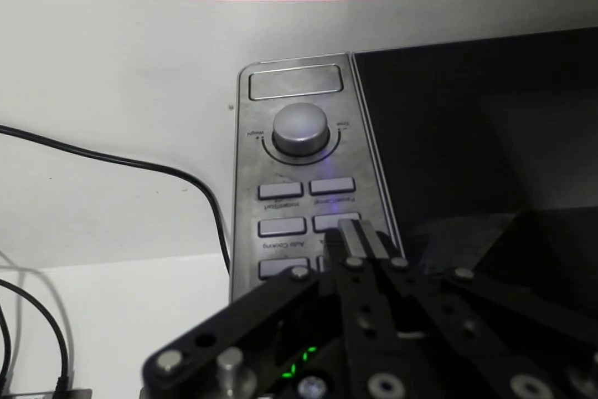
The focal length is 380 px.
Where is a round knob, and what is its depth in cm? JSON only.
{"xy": [299, 128], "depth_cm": 20.6}
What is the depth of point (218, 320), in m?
0.098
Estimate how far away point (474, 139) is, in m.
0.207
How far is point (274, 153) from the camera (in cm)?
21.2
